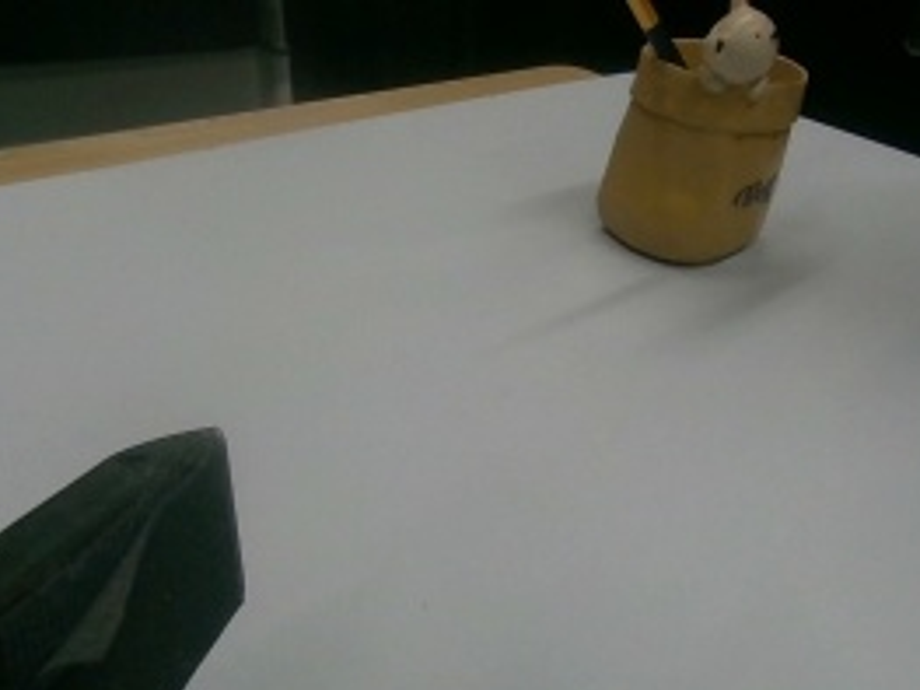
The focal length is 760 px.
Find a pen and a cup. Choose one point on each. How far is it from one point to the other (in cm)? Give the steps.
Pen: at (659, 43), depth ≈ 30.1 cm
Cup: at (687, 183), depth ≈ 31.6 cm
Gap in the image plane ≈ 5.3 cm
Depth gap = 31.6 − 30.1 = 1.5 cm
Straight-line distance = √(gap in the image plane² + depth gap²) = √(5.3² + 1.5²) = 5.5 cm
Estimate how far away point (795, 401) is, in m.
0.270
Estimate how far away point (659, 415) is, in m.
0.254
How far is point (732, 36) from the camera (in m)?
0.276
